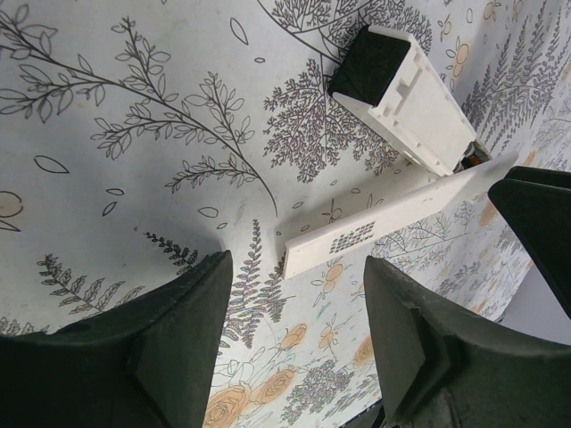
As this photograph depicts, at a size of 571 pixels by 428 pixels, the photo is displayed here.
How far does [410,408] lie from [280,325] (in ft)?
0.395

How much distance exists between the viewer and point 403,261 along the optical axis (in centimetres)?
27.0

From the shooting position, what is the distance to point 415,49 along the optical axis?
0.130 m

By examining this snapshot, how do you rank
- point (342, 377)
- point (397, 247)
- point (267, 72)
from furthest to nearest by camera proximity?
1. point (342, 377)
2. point (397, 247)
3. point (267, 72)

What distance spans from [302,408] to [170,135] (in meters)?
0.237

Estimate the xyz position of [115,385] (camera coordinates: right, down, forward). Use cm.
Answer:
(-2.7, 2.8, 6.2)

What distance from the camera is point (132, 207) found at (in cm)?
11.8

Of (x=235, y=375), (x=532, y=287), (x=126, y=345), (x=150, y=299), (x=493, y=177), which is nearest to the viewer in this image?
(x=126, y=345)

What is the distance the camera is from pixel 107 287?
12.5 cm

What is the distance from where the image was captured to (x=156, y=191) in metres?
0.120

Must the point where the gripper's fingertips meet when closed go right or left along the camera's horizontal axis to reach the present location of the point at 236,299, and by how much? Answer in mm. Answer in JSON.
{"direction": "left", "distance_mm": 25}

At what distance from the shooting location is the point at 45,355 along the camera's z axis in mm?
45

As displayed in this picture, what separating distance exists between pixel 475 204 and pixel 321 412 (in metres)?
0.213

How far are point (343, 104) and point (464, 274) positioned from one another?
0.310 m

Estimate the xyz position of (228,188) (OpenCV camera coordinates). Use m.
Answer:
(-0.020, -0.009, 0.138)

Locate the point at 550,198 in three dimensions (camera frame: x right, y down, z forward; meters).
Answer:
(0.131, -0.008, 0.184)

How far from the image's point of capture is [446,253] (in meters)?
0.321

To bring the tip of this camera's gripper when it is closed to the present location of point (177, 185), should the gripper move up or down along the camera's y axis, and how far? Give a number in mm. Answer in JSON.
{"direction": "up", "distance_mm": 29}

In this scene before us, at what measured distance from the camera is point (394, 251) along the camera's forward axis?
252 millimetres

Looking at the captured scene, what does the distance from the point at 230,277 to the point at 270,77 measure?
0.080 m

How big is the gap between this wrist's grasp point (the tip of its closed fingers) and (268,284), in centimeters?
3.5

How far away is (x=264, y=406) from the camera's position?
0.236 metres

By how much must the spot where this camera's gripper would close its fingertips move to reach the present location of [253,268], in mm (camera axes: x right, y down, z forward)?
(-18, 4, 19)

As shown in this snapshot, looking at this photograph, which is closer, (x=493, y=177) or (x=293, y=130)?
(x=293, y=130)

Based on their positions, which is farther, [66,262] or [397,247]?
[397,247]

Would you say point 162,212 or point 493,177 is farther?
point 493,177

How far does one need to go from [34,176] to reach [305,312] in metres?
0.152
